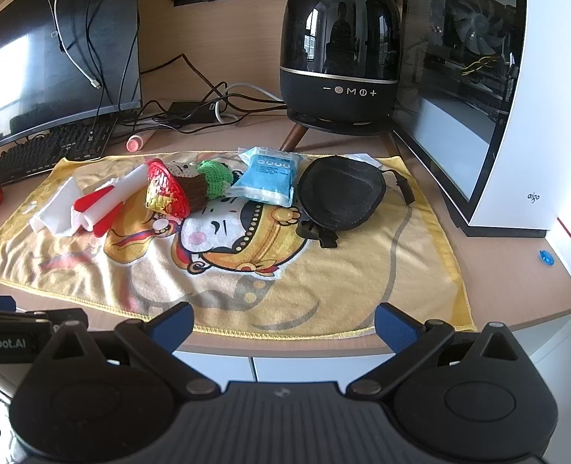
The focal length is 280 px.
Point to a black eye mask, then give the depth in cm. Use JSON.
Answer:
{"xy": [339, 194], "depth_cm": 33.3}

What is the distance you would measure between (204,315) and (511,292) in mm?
333

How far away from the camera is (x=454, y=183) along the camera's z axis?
0.337 meters

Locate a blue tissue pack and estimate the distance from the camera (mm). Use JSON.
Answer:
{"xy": [269, 175], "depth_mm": 322}

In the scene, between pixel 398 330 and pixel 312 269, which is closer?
pixel 398 330

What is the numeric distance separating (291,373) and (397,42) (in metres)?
0.461

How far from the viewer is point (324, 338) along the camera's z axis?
214 millimetres

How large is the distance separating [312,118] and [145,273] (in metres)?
0.344

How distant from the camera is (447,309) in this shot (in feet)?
0.746

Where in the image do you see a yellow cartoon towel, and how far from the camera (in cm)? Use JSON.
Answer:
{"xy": [350, 279], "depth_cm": 26.0}

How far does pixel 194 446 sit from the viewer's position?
0.037 m

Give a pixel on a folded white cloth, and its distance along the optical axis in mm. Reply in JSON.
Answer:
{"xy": [58, 207], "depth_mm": 306}

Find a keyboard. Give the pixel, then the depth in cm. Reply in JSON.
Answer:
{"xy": [52, 151], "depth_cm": 45.0}

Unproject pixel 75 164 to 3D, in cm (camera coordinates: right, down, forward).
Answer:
(-42.5, -14.0, 44.0)

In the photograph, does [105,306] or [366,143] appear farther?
[366,143]

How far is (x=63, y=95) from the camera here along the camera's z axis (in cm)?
41.3

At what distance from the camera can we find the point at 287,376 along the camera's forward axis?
210 mm

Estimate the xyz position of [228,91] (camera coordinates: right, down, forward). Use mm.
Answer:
(-121, -305, 545)

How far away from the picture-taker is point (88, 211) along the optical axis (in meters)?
0.284

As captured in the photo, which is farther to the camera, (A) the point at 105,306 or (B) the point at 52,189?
(B) the point at 52,189

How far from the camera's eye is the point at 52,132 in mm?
483

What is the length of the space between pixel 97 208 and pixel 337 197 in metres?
0.301

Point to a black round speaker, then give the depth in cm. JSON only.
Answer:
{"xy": [341, 53], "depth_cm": 34.5}
